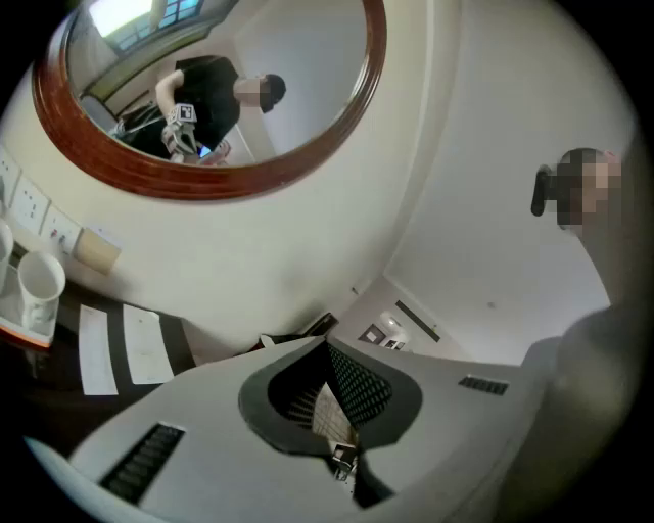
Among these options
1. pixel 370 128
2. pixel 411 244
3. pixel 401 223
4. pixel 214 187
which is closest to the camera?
pixel 214 187

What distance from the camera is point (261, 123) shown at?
0.867ft

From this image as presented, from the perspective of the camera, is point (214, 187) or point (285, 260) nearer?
point (214, 187)

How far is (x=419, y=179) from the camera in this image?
102.4cm

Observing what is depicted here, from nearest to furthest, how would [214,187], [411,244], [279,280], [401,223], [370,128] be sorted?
[214,187] < [370,128] < [279,280] < [401,223] < [411,244]

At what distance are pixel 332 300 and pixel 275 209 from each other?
1.30m

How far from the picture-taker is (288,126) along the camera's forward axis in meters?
0.31

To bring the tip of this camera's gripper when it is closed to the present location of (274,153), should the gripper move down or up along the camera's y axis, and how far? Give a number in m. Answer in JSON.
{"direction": "up", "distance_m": 0.320}

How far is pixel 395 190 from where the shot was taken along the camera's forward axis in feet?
3.08

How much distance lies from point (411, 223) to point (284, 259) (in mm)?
1463

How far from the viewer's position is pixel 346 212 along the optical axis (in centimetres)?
73.8

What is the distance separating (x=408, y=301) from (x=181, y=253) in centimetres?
296.3

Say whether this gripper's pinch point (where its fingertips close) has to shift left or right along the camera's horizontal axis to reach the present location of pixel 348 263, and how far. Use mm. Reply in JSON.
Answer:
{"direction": "right", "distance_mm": 193}

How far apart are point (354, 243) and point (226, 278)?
2.577 ft

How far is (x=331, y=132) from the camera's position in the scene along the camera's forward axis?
0.38m

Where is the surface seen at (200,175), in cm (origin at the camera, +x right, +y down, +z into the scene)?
(-25.2, -17.5, 24.7)

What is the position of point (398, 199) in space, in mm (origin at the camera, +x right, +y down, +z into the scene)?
(569, -454, 1062)

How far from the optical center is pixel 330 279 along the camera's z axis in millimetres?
1145

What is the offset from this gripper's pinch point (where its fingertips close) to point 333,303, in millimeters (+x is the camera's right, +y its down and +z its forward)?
(113, 447, 1588)

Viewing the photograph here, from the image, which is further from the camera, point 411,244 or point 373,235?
point 411,244

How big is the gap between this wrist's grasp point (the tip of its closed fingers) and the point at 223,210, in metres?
0.40

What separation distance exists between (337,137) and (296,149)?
143 millimetres

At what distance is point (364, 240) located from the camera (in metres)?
1.11

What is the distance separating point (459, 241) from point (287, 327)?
1717 millimetres

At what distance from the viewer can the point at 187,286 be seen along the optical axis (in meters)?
0.39

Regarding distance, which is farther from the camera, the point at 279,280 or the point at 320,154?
the point at 279,280

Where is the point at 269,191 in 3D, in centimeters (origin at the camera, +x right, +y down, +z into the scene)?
(-14.8, -18.9, 39.6)
